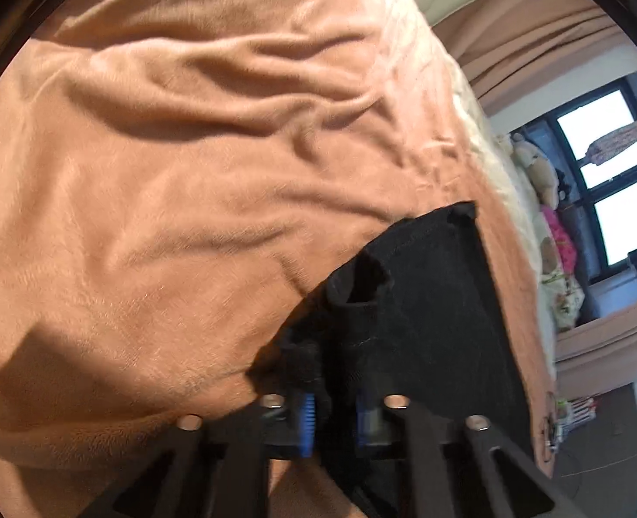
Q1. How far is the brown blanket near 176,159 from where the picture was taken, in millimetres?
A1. Around 108 mm.

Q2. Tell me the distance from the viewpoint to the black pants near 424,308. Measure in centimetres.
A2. Around 16.3 cm.

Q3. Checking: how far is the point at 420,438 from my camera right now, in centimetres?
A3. I'd say 5.6 cm.

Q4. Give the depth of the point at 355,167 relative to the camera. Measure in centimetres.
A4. Around 17.8 cm.

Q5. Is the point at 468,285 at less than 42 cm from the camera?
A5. Yes.

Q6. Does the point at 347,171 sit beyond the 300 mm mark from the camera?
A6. No.

